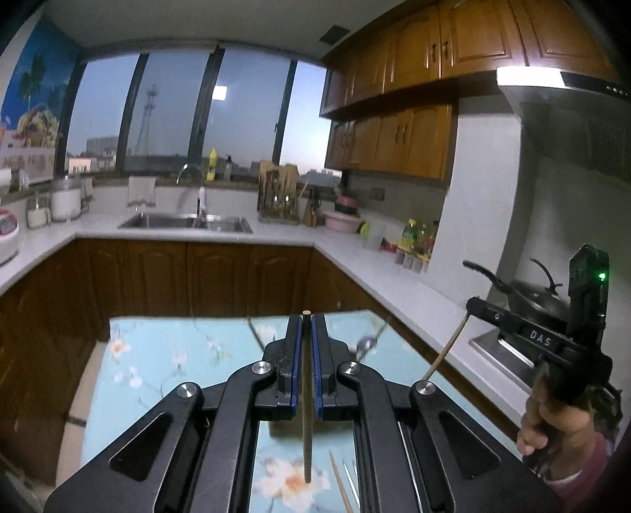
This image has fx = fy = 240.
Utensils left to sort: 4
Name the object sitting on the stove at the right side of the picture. It is a dark pan with a long handle and a lid.
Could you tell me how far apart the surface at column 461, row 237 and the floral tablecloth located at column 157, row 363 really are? approx 1086 millimeters
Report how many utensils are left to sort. There are 4 utensils left to sort.
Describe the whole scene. This is a kitchen with wooden cabinets, a pale countertop running around the walls, and a sink beneath a row of windows. A table with a light blue floral cover stands in the foreground, with a few utensils on it. A person's hand is holding a black device on the right.
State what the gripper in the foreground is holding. A thin wooden stick, like a chopstick.
